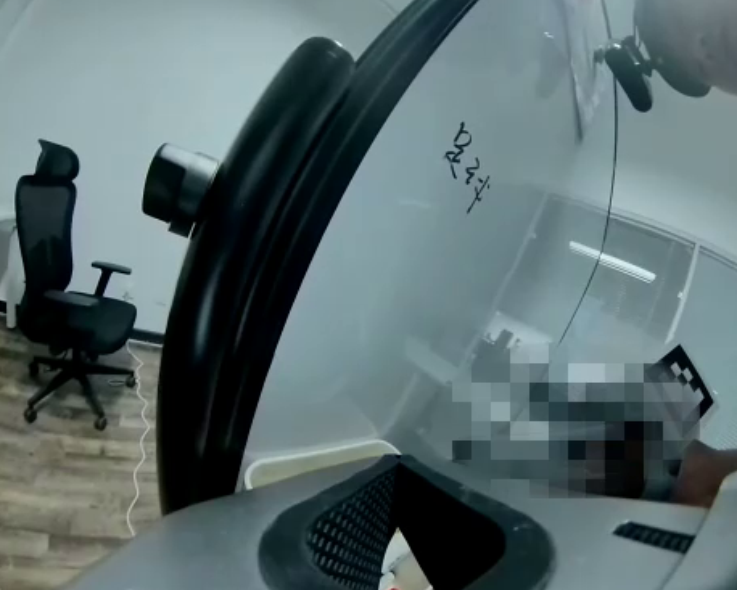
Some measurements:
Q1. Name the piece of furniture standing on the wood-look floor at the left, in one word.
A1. Chair

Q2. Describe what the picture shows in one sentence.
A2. A tilted wide-angle view of an office-like room shows a glossy whiteboard with black handwriting and a thick black edge, a black office chair on a wood-look floor to the left, a pixelated area at the lower right, and grey and black equipment in the foreground.

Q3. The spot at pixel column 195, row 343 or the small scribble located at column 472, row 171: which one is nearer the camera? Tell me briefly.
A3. Pretty sure it's the spot at pixel column 195, row 343.

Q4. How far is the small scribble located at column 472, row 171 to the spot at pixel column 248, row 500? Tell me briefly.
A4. The distance is about 18.1 centimetres.

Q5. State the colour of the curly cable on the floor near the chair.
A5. The curly cable is white.

